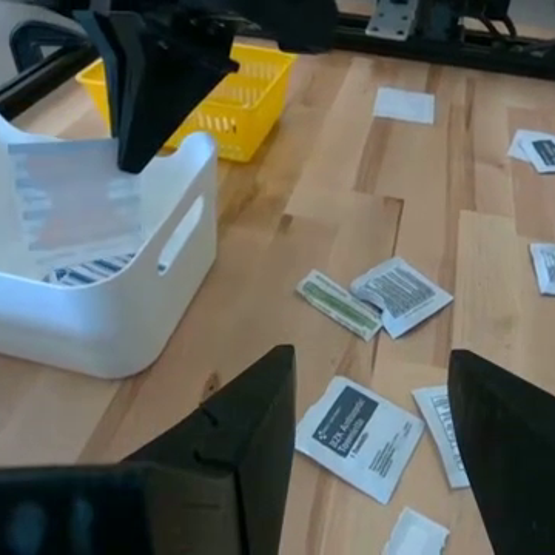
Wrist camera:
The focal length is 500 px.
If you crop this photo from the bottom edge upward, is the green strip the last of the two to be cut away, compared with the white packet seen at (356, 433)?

Yes.

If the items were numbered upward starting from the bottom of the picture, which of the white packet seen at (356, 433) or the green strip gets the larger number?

The green strip.

